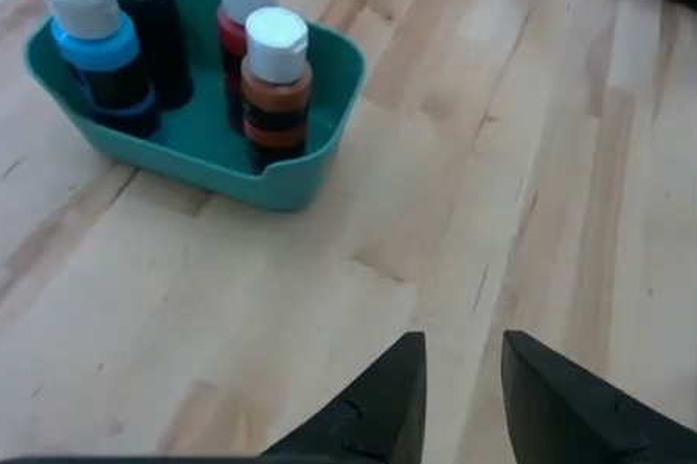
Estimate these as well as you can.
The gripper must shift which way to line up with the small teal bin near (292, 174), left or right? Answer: left
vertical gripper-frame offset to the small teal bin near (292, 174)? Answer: up 1.0cm
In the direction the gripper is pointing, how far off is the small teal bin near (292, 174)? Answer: 15.8cm
